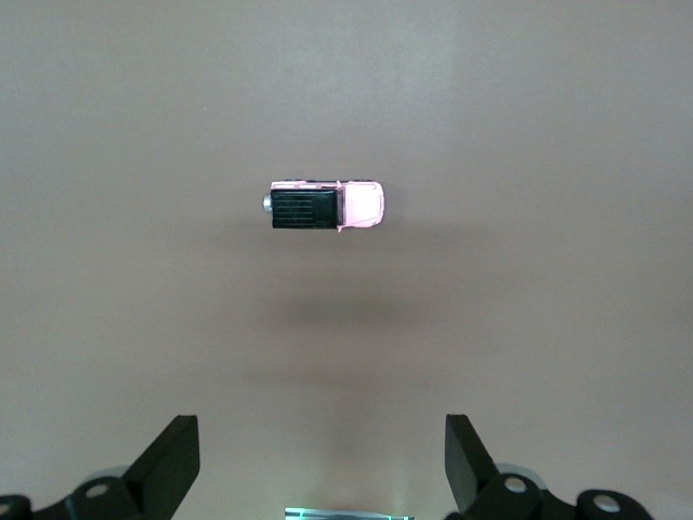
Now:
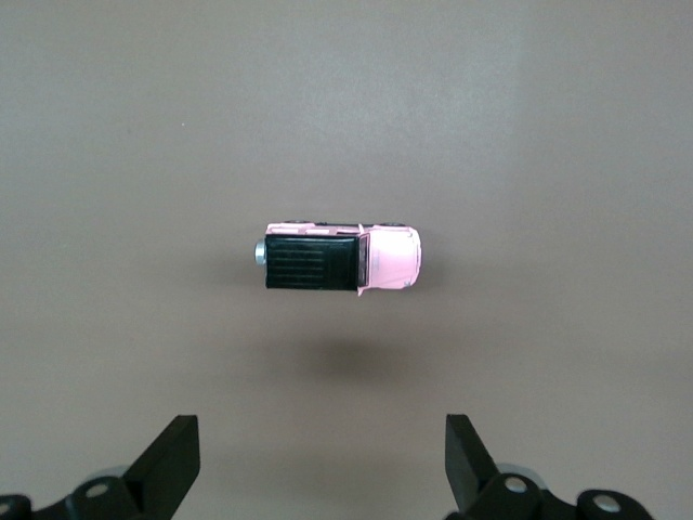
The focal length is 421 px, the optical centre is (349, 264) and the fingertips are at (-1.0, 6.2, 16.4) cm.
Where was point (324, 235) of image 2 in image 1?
[312, 189]
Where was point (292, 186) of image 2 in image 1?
[288, 153]
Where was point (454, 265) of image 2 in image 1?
[410, 209]
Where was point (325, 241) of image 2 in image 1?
[313, 193]
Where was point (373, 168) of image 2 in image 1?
[346, 138]
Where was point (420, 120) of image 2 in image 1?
[381, 99]
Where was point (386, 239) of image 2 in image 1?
[356, 191]
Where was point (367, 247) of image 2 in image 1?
[343, 197]
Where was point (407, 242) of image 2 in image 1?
[372, 192]
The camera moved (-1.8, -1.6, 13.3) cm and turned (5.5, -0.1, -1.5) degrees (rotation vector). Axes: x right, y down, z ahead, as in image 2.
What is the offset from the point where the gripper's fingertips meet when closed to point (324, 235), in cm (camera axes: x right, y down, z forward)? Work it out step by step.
In image 1: (312, 189)
Lens distortion: small
With the camera's turn undone = (312, 189) rotated by (-5.5, 0.1, 1.5) degrees = (315, 229)
Shift in x = 315 - 324 = -9 px, too small to triangulate
Depth by eye ~ 31.5 cm
Right of the camera = (x - centre x) * depth / focal length = (324 - 349) * 31.5 / 421 = -1.9 cm
Down from the camera = (y - centre y) * depth / focal length = (235 - 264) * 31.5 / 421 = -2.2 cm
From the fingertips = (right, down, depth) - fingertips = (-1.9, -2.2, 31.5) - (-1.0, 6.2, 16.4) = (-0.9, -8.4, 15.1) cm
If I closed now, would that point be between the fingertips? no
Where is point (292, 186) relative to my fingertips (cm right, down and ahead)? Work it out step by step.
In image 1: (288, 153)
Lens distortion: small
With the camera's turn undone = (288, 153) rotated by (-5.5, 0.1, 1.5) degrees = (292, 194)
Shift in y = 194 - 186 = 8 px, too small to triangulate
Depth by eye ~ 35.4 cm
Right of the camera = (x - centre x) * depth / focal length = (292 - 349) * 35.4 / 421 = -4.8 cm
Down from the camera = (y - centre y) * depth / focal length = (186 - 264) * 35.4 / 421 = -6.6 cm
From the fingertips = (right, down, depth) - fingertips = (-4.8, -6.6, 35.4) - (-1.0, 6.2, 16.4) = (-3.8, -12.8, 19.0) cm
If I closed now, would that point be between the fingertips? no
